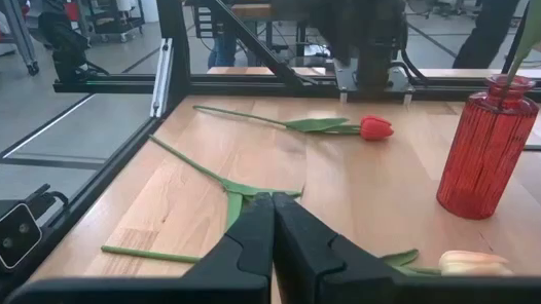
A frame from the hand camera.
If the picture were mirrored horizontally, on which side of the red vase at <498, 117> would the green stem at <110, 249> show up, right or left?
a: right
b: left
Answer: a
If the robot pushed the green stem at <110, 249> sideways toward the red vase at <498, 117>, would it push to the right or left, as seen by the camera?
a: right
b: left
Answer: a
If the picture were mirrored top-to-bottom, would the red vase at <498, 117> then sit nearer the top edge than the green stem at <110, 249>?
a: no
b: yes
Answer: a
